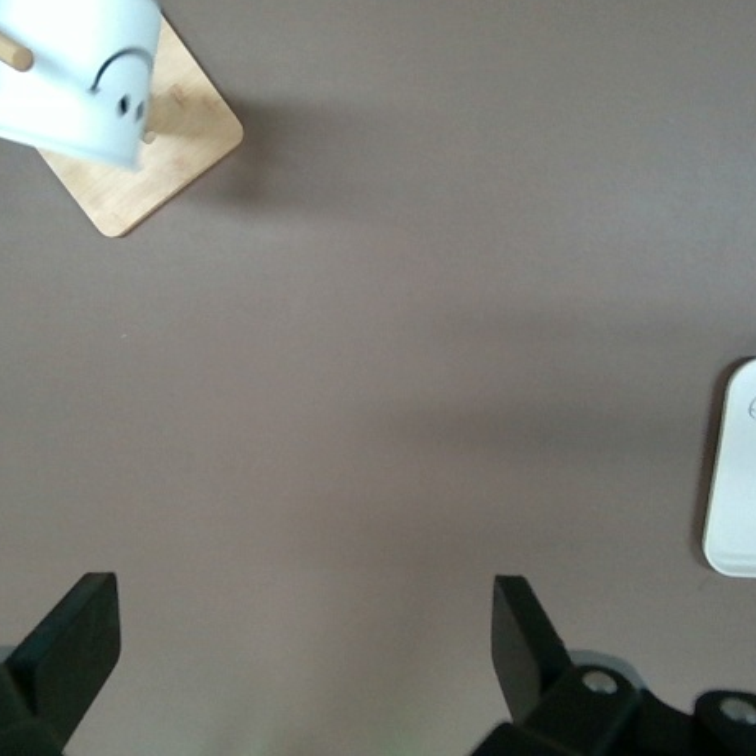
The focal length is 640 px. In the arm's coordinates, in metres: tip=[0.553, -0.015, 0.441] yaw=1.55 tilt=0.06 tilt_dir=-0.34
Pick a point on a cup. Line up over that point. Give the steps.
Cup: at (87, 22)
Where the gripper would land: (345, 365)
Error right in the picture ≈ -0.105 m
Error up in the picture ≈ 0.201 m
Picture right, in the arm's axes = (cos(yaw), sin(yaw)) = (cos(1.55), sin(1.55)) = (0.021, 1.000)
Picture up, in the arm's axes = (-sin(yaw), cos(yaw)) = (-1.000, 0.021)
Move = error right · picture right + error up · picture up = -0.105 · (0.021, 1.000) + 0.201 · (-1.000, 0.021) = (-0.203, -0.101) m
New position = tip + move = (0.553, -0.015) + (-0.203, -0.101) = (0.350, -0.116) m
Length of the move = √((-0.203)² + (-0.101)²) = 0.227 m
Lined up before the move (within 0.02 m)? 0.227 ≥ 0.02, so no
